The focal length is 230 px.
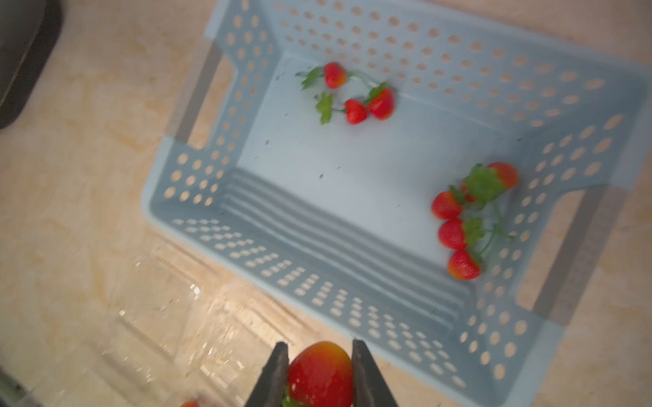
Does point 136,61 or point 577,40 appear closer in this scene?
point 577,40

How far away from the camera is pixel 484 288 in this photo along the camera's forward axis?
0.642 ft

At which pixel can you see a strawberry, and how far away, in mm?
[321, 373], 77 mm

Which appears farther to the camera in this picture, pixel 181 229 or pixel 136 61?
pixel 136 61

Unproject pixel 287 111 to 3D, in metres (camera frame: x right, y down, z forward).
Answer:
(-0.039, -0.101, 0.251)

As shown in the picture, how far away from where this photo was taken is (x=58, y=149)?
12.27 inches

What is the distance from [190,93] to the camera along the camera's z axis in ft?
0.593

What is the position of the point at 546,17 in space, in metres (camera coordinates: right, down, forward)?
(0.205, -0.164, 0.208)

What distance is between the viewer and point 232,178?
258 mm

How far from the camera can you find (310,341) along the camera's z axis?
235 mm

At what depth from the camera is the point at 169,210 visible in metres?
0.196

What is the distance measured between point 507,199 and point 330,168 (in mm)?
162

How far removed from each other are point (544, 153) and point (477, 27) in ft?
0.362

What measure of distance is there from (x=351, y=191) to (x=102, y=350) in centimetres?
35.5

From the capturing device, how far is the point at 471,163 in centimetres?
21.1

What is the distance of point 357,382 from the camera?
78mm

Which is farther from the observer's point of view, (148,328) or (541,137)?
(148,328)

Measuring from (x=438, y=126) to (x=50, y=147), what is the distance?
495 millimetres
